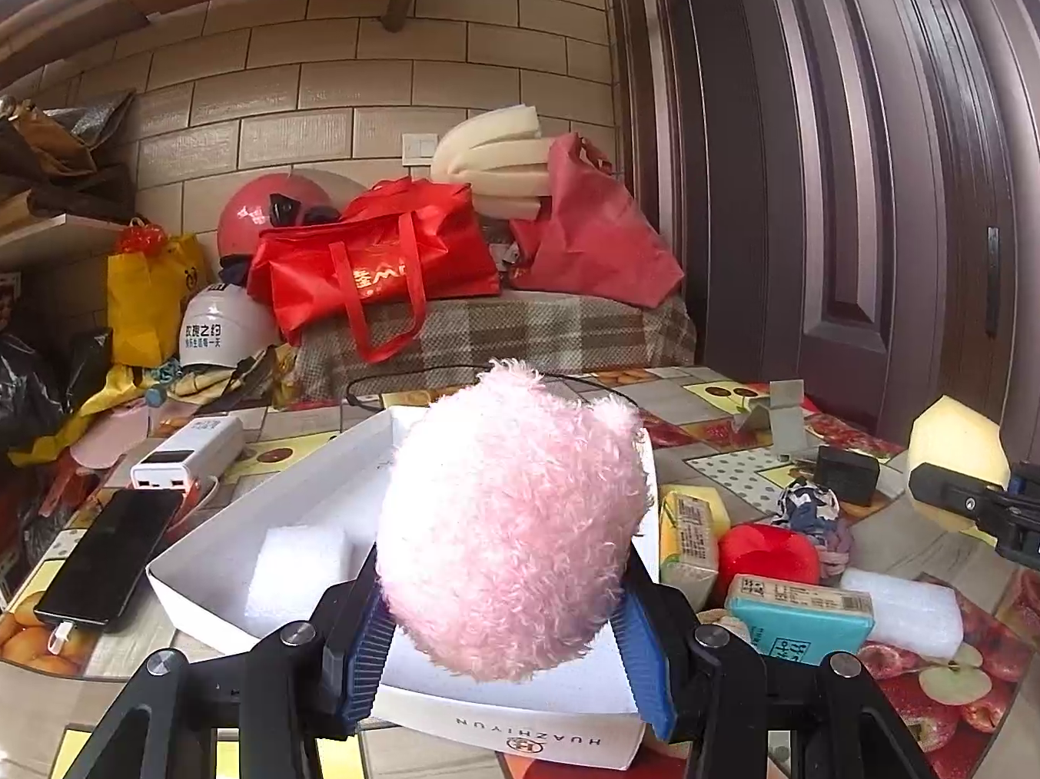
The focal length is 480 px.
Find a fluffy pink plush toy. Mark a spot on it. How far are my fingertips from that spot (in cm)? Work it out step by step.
Where the fingertips would meet: at (500, 556), depth ≈ 13.1 cm
Fluffy pink plush toy: at (518, 489), depth ≈ 9.0 cm
Ahead = object depth - fingertip depth = 9.0 - 13.1 = -4.1 cm
Right of the fingertips ≈ 0.3 cm
Down from the fingertips ≈ -2.4 cm
Straight-line distance = √(ahead² + right² + down²) = √((-4.1)² + 0.3² + (-2.4)²) = 4.8 cm
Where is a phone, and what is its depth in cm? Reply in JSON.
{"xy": [108, 569], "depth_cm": 21.8}
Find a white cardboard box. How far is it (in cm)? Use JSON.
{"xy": [493, 715], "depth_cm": 14.3}
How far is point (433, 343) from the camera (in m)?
0.757
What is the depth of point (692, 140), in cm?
78.2
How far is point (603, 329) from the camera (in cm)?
80.2
